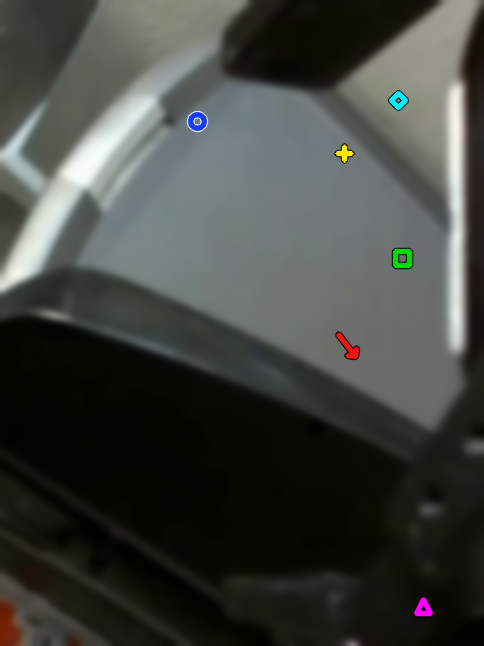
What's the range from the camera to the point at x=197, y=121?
Looks like 0.568 metres.
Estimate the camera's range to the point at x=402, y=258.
Its depth is about 0.615 metres.
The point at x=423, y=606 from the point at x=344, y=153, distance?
Around 0.533 metres.
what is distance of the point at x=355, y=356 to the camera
About 0.590 metres from the camera.
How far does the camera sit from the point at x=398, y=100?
The depth is 0.627 metres.
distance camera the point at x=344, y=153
Maybe 0.608 metres.
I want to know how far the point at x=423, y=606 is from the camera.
Depth: 0.093 metres.
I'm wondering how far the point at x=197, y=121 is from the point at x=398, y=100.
Roughly 0.141 metres in a straight line.
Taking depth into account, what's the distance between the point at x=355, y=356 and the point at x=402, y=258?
0.073 metres
